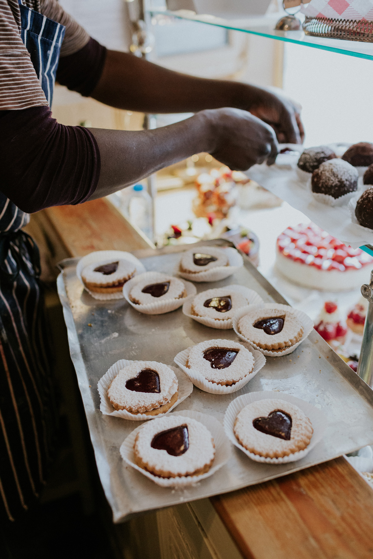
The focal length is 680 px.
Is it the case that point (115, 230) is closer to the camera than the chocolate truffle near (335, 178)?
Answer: No.
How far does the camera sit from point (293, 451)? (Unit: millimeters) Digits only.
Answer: 640
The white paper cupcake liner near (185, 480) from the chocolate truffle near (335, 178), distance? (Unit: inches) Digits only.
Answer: 15.2
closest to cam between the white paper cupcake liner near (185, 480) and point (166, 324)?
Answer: white paper cupcake liner near (185, 480)
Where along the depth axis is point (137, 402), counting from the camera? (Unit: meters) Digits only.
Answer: 0.700
